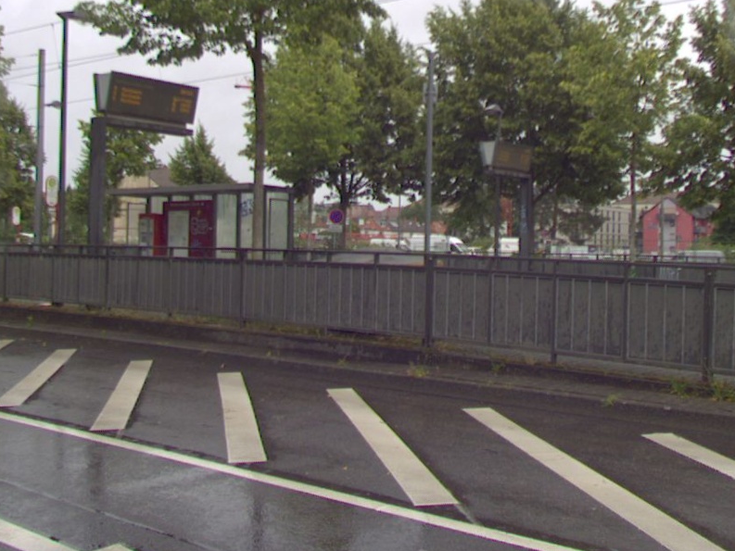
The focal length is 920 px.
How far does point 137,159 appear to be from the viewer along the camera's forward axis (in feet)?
106

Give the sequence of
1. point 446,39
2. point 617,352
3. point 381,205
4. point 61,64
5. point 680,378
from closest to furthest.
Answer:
1. point 680,378
2. point 617,352
3. point 61,64
4. point 446,39
5. point 381,205

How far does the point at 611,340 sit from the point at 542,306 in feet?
2.39

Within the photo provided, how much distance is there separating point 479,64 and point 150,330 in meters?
23.8

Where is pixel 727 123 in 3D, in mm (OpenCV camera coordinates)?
(11554, -4757, 29464)

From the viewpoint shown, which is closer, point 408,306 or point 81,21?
point 408,306

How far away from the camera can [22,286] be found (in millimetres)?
14586

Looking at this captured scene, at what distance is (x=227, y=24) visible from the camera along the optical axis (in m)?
10.5

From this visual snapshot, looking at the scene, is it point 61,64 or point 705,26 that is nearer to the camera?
point 61,64

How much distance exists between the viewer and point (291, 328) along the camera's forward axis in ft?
36.4

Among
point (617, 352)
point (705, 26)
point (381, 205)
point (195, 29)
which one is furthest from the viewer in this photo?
point (381, 205)

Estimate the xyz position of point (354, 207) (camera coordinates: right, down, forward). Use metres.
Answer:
(-0.62, -3.09, 43.39)

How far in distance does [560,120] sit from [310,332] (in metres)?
23.8

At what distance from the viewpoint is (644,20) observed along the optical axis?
20603mm

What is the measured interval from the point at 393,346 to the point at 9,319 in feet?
24.9

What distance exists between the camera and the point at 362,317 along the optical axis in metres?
10.0

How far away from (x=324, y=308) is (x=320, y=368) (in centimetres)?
102

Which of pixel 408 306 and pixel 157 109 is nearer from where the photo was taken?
pixel 408 306

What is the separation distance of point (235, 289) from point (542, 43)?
23.4 metres

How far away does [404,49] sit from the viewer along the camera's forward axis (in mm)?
41665

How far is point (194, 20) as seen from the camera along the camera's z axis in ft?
39.7

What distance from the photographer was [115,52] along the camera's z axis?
40.2 feet

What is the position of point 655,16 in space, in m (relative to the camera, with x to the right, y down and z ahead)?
(6.26, -5.48, 19.82)
